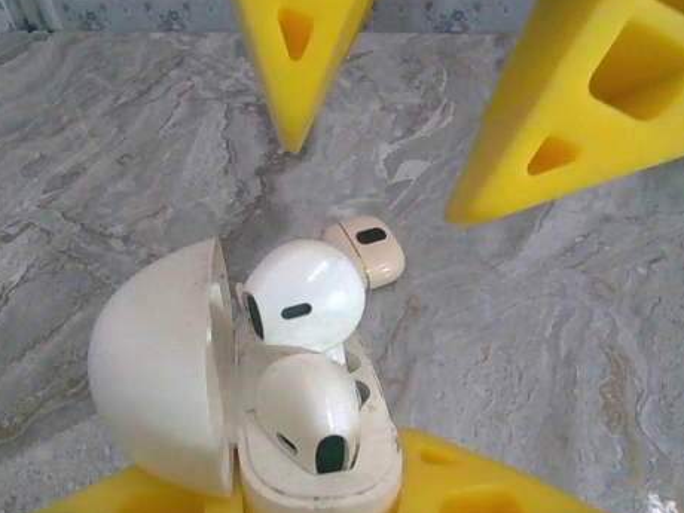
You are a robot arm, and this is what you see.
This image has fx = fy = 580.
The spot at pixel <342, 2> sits 77 millimetres from the camera.
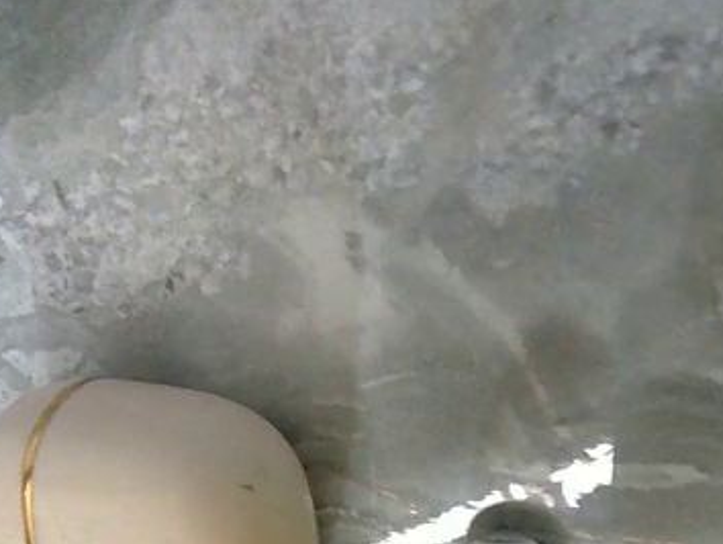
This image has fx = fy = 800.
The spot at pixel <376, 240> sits 98 millimetres from the camera.
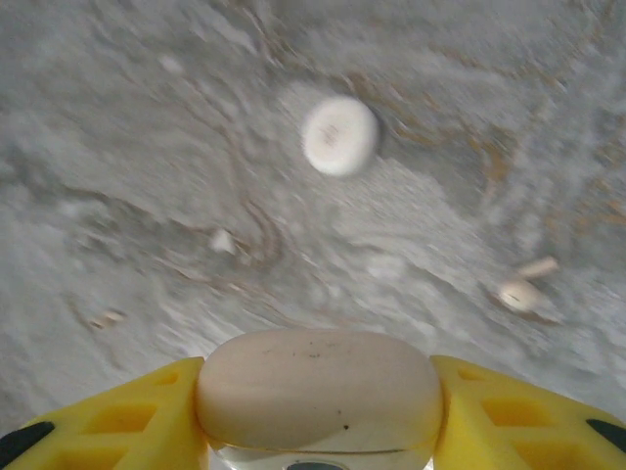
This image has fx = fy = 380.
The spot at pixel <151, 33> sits 367 millimetres from the camera.
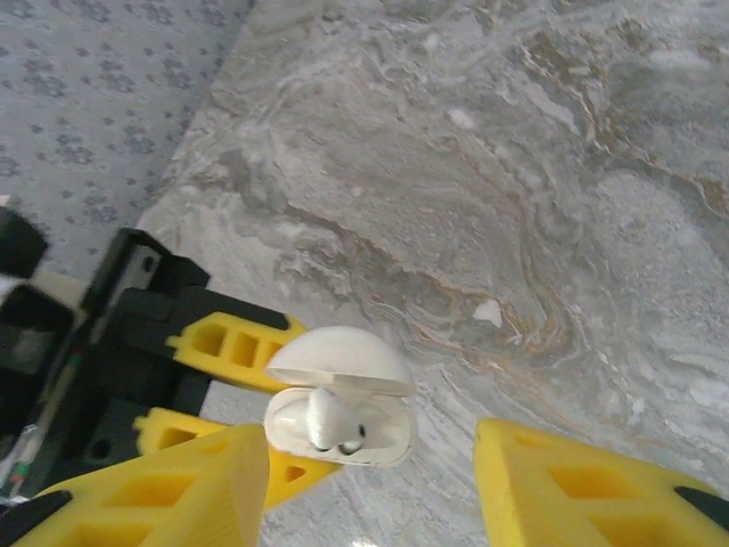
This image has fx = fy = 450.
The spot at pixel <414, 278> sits 356 millimetres from the camera.
